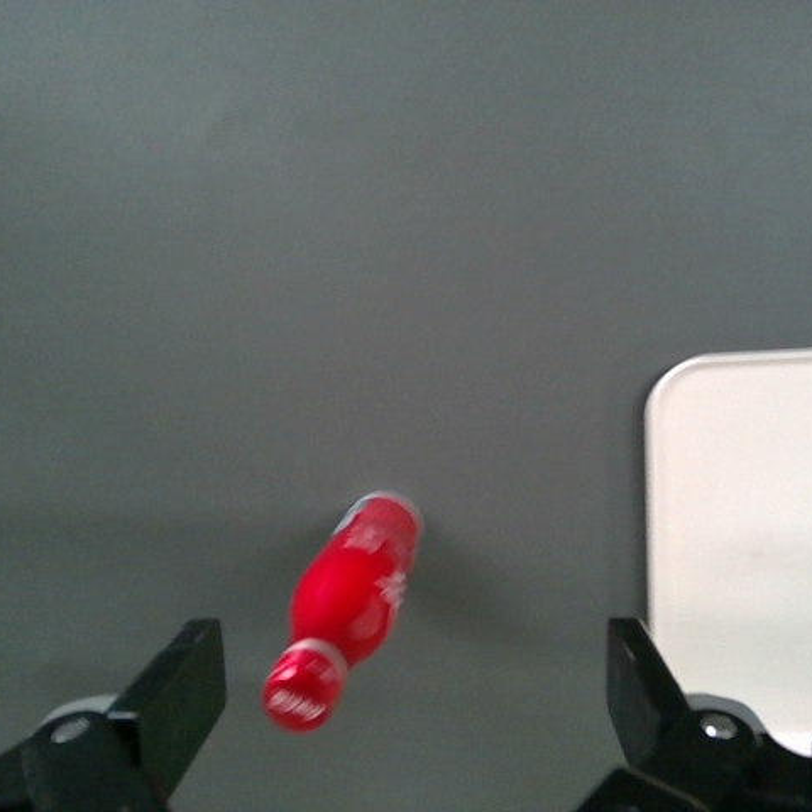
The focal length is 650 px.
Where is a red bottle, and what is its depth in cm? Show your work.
Location: (349, 592)
Endpoints: (297, 585), (385, 636)
Size in pixels = sqrt((385 - 297)**2 + (636 - 585)**2) = 102 px
True size ~ 4.8 cm
Distance = focal length * true size / size in pixels = 650 * 4.8 / 102 = 30.6 cm
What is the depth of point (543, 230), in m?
0.389
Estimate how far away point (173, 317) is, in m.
0.409
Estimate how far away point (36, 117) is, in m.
0.393
